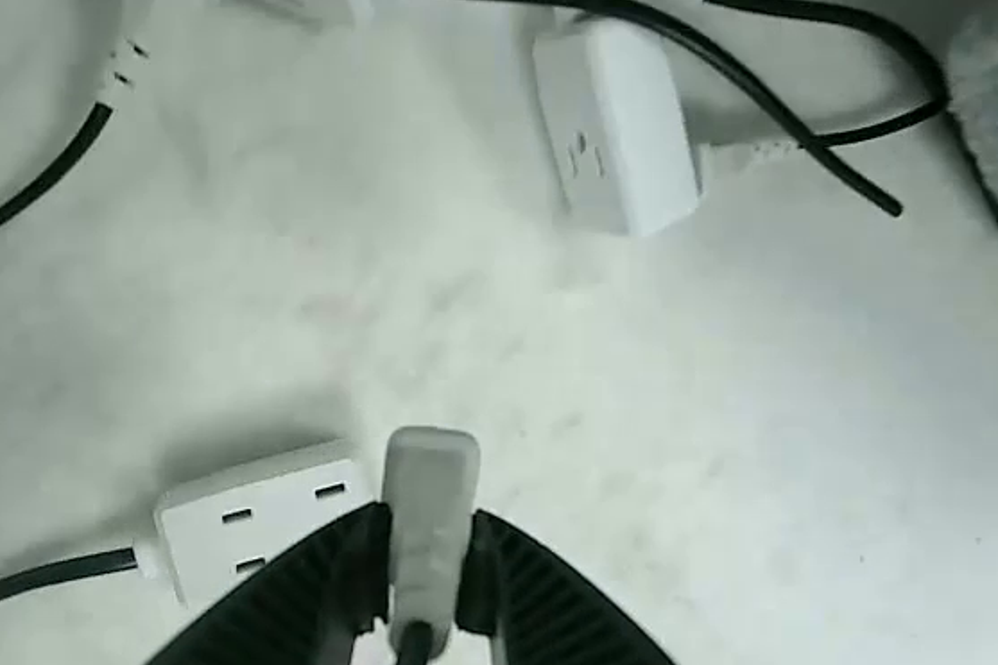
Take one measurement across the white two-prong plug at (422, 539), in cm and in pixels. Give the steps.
True size ≈ 2.9 cm
Edge pixels: (413, 622), (436, 428)
Size in the image = sqrt((436 - 413)^2 + (622 - 428)^2) = 195 px
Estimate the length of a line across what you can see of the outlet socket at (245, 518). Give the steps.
True size ≈ 5.0 cm
Edge pixels: (166, 559), (355, 464)
Size in the image = sqrt((355 - 166)^2 + (559 - 464)^2) = 212 px
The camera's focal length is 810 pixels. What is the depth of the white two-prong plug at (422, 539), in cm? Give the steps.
Depth = focal length * true size / size in the image = 810 * 2.9 / 195 = 12.0 cm
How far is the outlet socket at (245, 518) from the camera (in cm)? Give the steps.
Depth = focal length * true size / size in the image = 810 * 5.0 / 212 = 19.1 cm
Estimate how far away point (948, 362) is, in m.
0.24
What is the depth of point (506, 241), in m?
0.21
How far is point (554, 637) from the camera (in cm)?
10.1
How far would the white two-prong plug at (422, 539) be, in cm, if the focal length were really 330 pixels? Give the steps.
Depth = focal length * true size / size in the image = 330 * 2.9 / 195 = 4.9 cm
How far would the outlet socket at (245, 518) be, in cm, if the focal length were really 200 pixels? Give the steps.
Depth = focal length * true size / size in the image = 200 * 5.0 / 212 = 4.7 cm
